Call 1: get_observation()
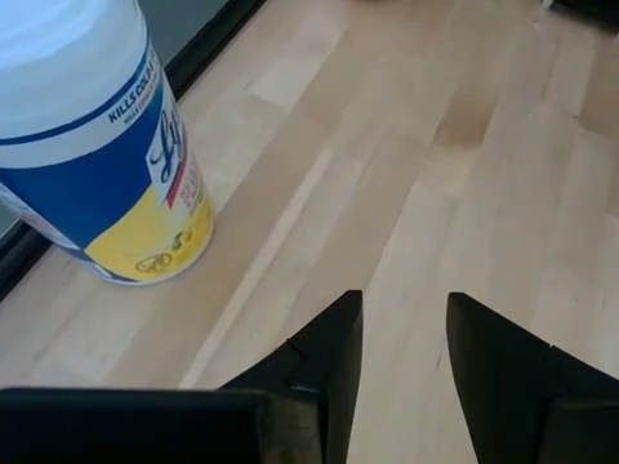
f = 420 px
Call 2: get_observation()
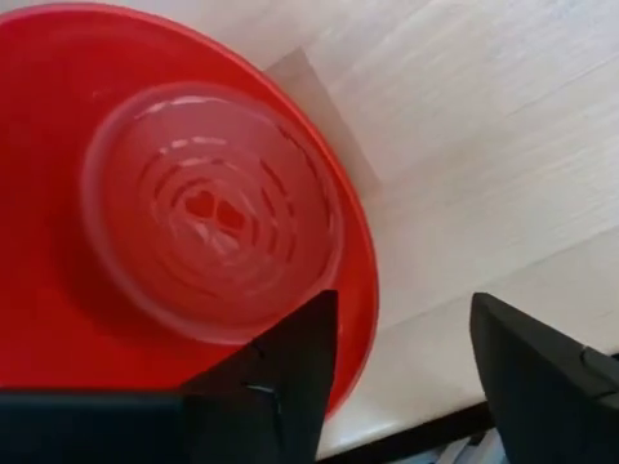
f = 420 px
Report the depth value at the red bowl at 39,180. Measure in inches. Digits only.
4.8

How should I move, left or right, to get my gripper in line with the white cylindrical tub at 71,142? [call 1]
left

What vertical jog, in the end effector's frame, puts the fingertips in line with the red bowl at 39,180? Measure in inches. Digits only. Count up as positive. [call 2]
1.1

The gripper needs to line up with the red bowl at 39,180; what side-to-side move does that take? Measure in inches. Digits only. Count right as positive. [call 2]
-4.2

